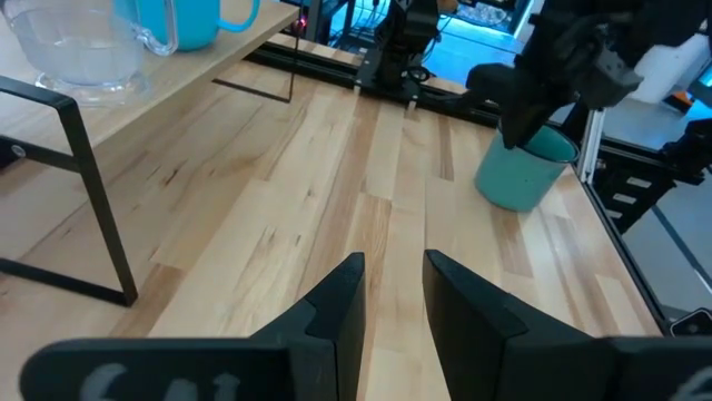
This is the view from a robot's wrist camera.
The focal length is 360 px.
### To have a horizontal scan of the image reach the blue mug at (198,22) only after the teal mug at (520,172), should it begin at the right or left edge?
right

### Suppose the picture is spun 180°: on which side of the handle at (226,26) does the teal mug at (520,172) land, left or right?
left

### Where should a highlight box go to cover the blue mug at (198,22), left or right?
left

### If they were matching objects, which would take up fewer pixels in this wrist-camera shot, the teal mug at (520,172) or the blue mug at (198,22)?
the teal mug

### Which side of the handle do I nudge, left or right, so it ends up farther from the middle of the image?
right

